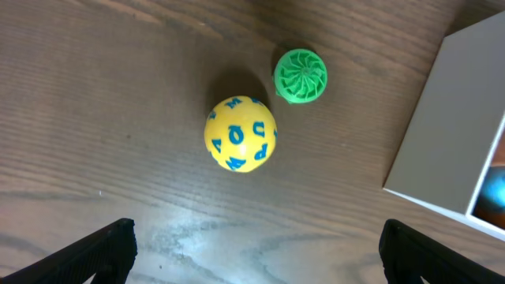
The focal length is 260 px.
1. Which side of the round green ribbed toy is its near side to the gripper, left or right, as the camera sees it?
Left.
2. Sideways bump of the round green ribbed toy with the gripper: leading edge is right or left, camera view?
Right.
